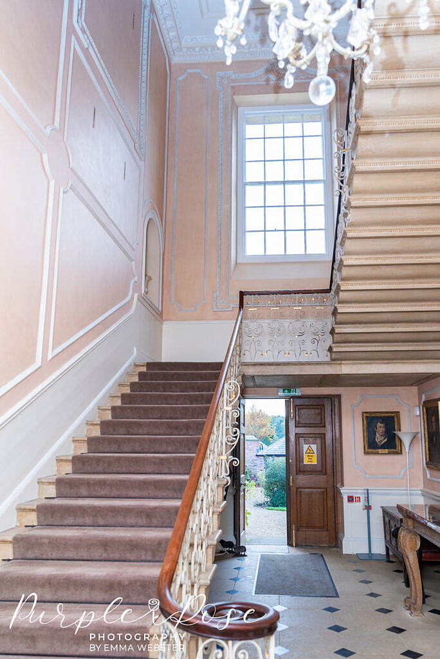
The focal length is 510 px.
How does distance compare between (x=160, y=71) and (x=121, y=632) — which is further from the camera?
(x=160, y=71)

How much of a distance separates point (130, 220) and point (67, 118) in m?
2.29

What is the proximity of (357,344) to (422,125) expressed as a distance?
3069 mm

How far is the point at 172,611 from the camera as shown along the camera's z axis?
202 cm

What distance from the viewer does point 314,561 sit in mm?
7664

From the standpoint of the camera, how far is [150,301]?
7.93 metres

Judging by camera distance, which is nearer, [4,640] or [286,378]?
[4,640]

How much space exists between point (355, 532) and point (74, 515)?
5.61 m

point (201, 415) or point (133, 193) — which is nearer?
point (201, 415)

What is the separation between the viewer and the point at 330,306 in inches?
283

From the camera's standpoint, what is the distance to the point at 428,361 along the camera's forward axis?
6738 mm

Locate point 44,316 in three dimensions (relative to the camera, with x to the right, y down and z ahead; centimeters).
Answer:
(-151, -11, 439)

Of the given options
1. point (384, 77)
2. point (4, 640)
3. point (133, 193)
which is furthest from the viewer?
point (133, 193)

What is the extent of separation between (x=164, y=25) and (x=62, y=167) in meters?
5.91

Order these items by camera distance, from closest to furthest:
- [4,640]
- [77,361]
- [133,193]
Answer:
[4,640], [77,361], [133,193]

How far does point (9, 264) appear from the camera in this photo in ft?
12.6

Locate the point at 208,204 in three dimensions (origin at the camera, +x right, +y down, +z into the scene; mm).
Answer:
(-215, -2252, 9258)

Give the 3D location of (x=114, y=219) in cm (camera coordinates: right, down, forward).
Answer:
(-131, -136, 632)

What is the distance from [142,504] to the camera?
3.97 meters

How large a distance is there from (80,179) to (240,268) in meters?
4.40

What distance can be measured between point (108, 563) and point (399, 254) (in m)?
3.73

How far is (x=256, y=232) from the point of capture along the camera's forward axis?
31.6 ft

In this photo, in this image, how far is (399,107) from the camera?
12.7 feet
